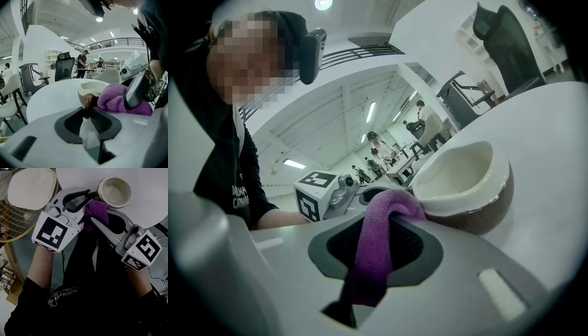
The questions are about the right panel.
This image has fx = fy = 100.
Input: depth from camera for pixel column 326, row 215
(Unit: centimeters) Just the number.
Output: 13.4
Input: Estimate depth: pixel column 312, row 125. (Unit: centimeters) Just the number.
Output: 227.9
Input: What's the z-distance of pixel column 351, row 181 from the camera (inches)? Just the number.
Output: 7.6
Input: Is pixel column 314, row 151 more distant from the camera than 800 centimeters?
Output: no
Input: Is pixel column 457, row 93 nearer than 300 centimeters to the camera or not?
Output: yes
